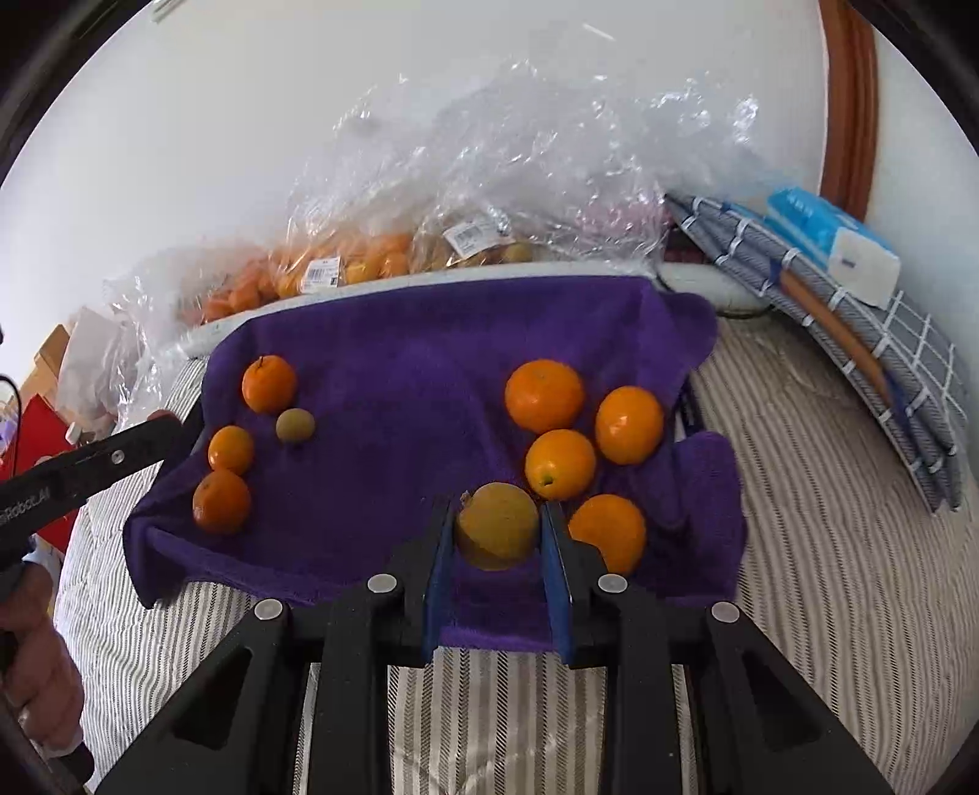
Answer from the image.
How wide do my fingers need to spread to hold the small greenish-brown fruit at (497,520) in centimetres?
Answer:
2.4 cm.
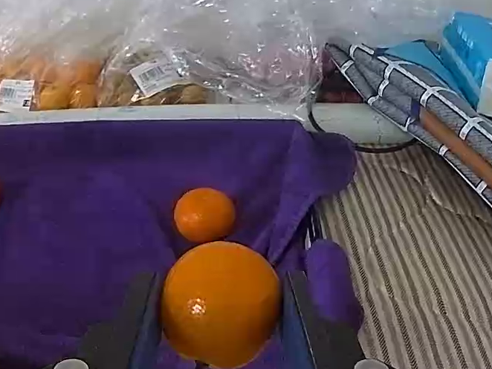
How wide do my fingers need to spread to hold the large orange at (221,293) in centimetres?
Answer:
2.8 cm.
